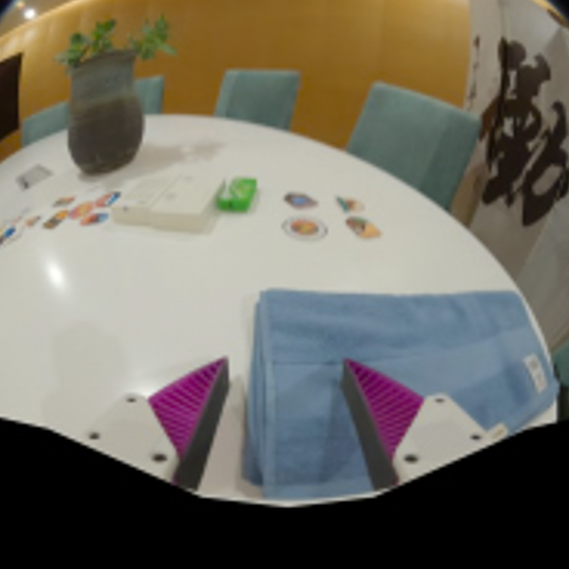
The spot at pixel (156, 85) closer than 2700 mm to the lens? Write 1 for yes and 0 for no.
1
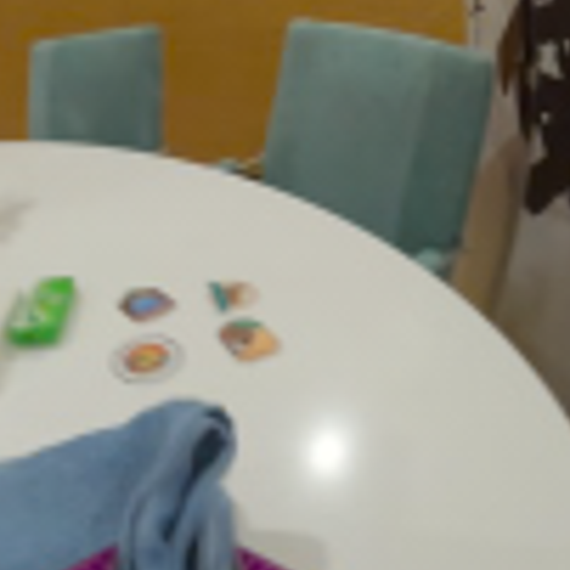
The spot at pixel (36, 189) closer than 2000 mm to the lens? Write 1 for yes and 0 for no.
1
